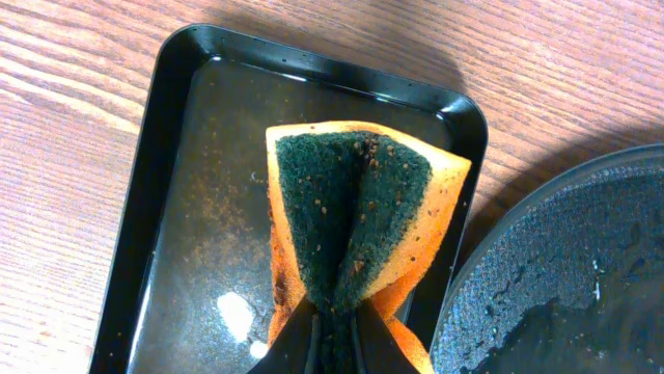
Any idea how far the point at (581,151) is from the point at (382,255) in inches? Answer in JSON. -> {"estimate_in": 9.1}
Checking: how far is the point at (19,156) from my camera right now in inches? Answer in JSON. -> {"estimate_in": 8.3}
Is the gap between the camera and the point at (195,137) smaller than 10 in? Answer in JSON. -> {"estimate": true}
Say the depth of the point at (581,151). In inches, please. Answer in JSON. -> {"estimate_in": 9.4}
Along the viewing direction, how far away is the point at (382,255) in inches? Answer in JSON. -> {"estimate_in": 3.2}
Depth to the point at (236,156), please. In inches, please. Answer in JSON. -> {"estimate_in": 8.5}
